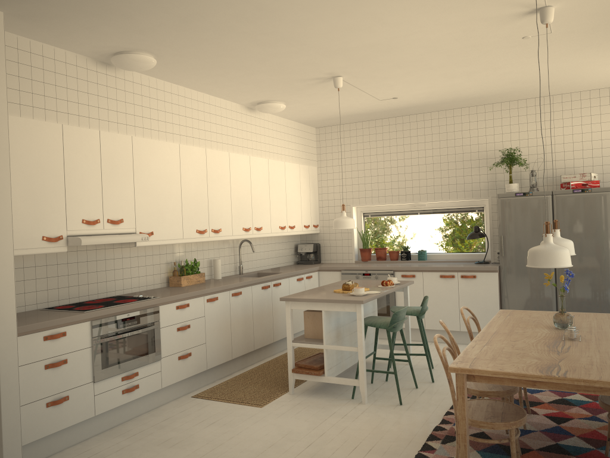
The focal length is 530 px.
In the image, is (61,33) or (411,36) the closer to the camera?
(61,33)

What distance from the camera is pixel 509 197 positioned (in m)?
5.99

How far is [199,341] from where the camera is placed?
4901 mm

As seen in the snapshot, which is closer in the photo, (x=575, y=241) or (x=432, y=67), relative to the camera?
(x=432, y=67)

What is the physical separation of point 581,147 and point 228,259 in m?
4.30

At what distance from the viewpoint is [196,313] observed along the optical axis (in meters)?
4.89

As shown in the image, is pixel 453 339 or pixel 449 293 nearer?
pixel 453 339

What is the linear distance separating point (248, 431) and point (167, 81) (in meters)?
3.19

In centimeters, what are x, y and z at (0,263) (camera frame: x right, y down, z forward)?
(-186, 23, 322)

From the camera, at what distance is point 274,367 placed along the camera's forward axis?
5.58 m

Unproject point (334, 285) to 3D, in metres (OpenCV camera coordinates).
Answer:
(0.30, 0.62, 5.43)

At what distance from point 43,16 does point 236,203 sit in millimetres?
2869

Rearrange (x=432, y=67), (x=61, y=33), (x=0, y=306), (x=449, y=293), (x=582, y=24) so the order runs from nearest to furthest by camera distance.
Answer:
(x=0, y=306)
(x=61, y=33)
(x=582, y=24)
(x=432, y=67)
(x=449, y=293)

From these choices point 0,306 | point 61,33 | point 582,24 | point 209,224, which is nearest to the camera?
point 0,306

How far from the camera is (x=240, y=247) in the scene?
6.34m

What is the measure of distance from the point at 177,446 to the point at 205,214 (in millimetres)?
2403

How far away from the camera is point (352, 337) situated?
5047 millimetres

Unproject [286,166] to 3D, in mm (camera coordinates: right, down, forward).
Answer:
(-245, -769, 6891)

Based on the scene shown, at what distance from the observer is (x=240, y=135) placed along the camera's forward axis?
237 inches

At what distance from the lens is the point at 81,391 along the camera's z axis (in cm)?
376

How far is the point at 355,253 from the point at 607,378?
17.0ft

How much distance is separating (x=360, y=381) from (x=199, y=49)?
2964mm

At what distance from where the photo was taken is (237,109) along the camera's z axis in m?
5.98
